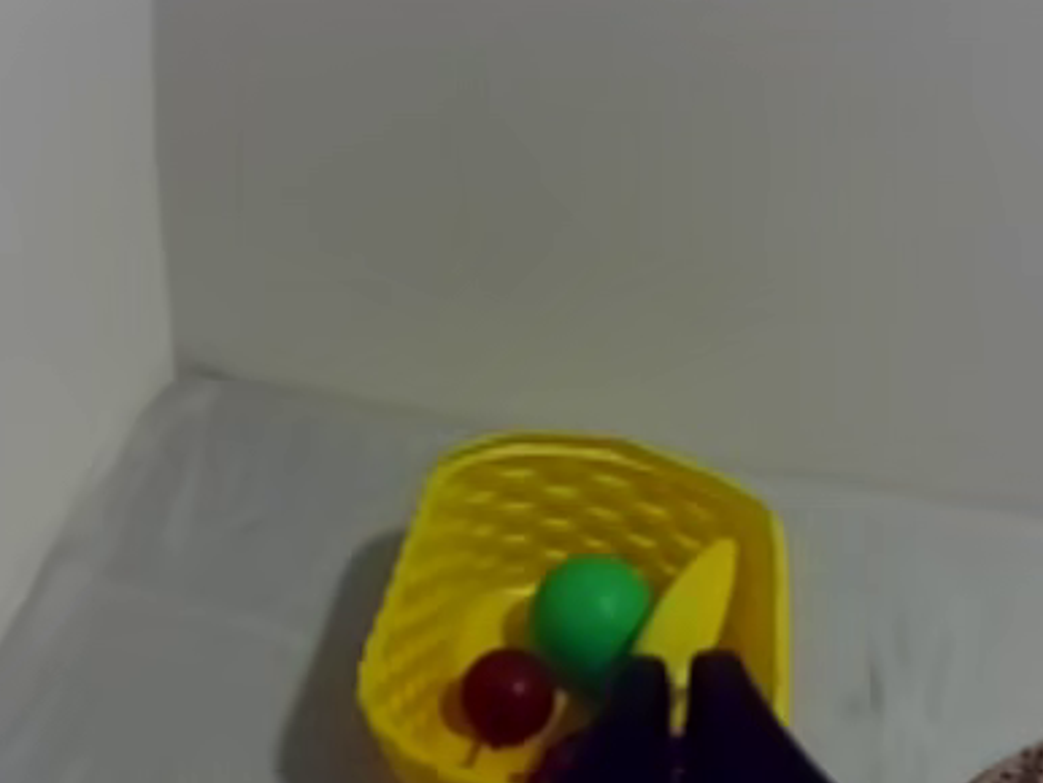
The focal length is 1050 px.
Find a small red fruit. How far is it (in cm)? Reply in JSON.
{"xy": [506, 695], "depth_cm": 52.1}
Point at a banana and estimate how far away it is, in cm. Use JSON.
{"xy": [693, 614], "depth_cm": 54.5}
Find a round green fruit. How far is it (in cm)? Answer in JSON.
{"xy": [593, 614], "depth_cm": 55.8}
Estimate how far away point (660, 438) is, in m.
0.752
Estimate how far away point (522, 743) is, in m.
0.528
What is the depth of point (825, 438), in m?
0.743
